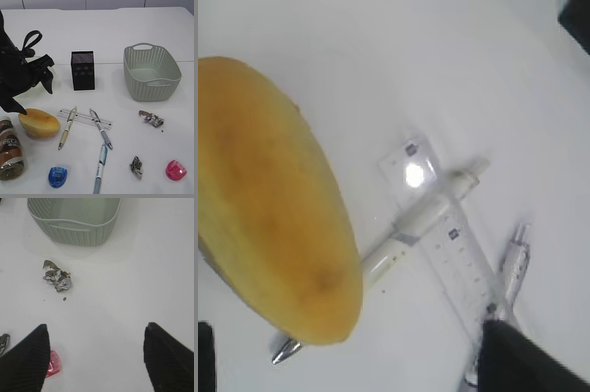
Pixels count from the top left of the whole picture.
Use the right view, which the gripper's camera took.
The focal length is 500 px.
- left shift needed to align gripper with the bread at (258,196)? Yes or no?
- yes
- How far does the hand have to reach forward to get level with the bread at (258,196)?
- 59 mm
